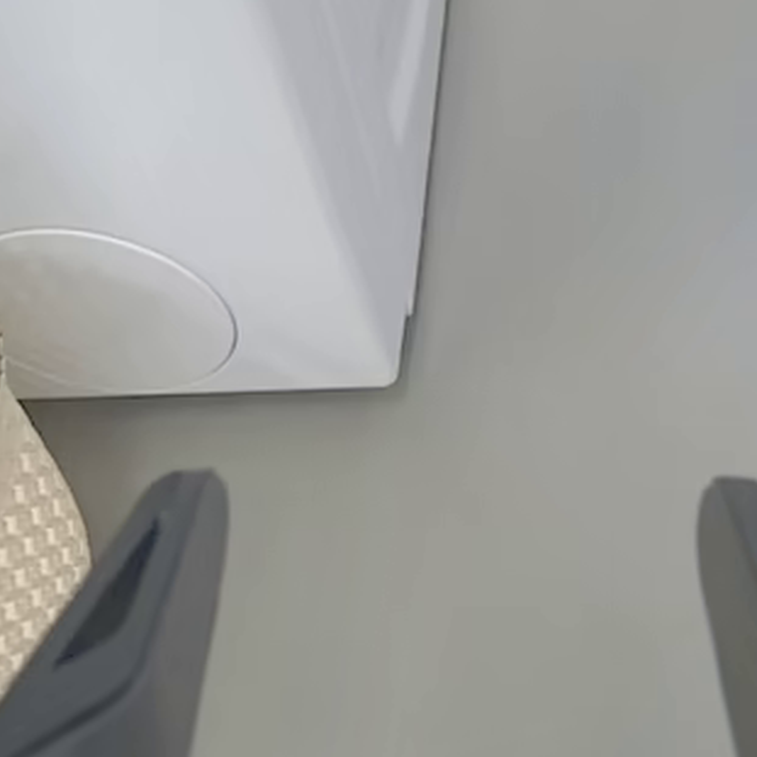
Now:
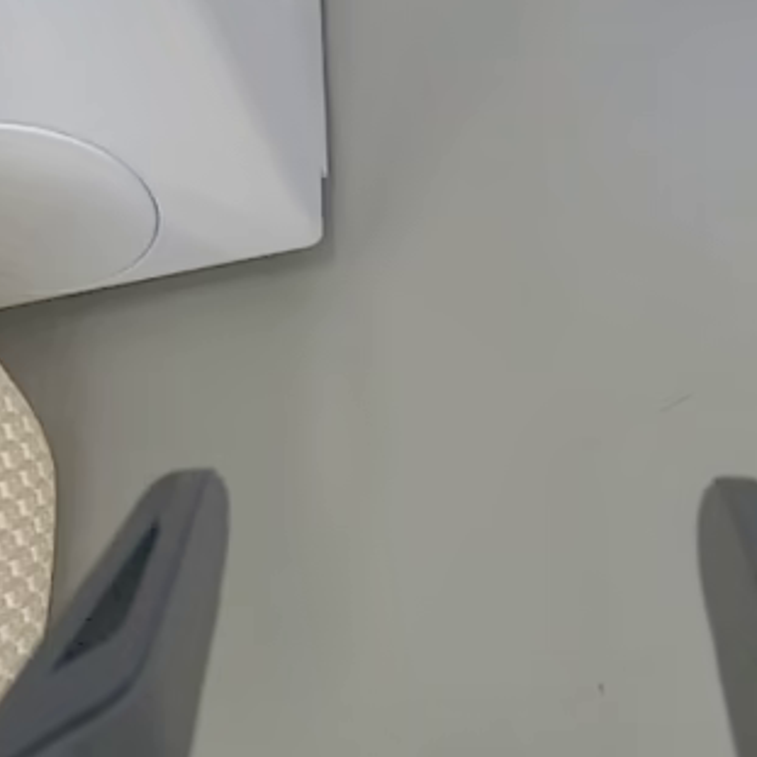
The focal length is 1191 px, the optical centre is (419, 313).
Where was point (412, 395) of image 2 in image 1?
[462, 558]
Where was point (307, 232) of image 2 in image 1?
[382, 371]
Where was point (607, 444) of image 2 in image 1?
[657, 645]
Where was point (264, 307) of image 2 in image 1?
[325, 440]
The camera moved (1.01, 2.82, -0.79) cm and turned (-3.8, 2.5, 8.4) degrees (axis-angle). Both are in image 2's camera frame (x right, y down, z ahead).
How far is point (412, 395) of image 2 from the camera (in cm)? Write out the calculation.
Match in image 1: (462, 558)
Lens distortion: small
Corrected for the turn = (462, 558) rotated by (3.8, -2.5, -8.4) degrees = (439, 472)
Parallax in y = 472 - 395 = 77 px
Pixels from centre = 472 - 313 = 159 px
Depth = (focal length * move down - pixels from centre * move ahead) / parallax = (1191 * 2.82 - 159 * (-0.79)) / 77 = (3358.62 - (-125.61)) / 77 = 3484.23 / 77 = 45.2 cm
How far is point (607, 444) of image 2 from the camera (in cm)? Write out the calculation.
Match in image 1: (657, 645)
Lens distortion: small
Corrected for the turn = (657, 645) rotated by (3.8, -2.5, -8.4) degrees = (639, 526)
Parallax in y = 526 - 444 = 82 px
Pixels from centre = 526 - 313 = 213 px
Depth = (focal length * move down - pixels from centre * move ahead) / parallax = (1191 * 2.82 - 213 * (-0.79)) / 82 = (3358.62 - (-168.27)) / 82 = 3526.89 / 82 = 43.0 cm
